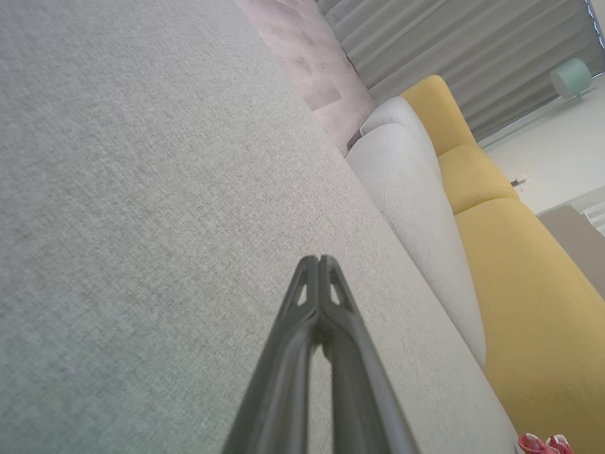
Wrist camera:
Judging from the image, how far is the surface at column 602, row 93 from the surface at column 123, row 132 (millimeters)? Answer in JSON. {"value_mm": 3643}
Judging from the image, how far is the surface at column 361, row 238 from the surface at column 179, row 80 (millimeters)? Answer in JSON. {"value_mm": 203}
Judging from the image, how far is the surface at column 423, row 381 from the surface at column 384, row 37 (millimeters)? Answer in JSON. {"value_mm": 3640}
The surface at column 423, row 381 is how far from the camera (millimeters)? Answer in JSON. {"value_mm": 269}
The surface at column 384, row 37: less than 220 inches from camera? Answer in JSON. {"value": true}
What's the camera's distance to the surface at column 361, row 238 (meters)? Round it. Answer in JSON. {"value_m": 0.31}
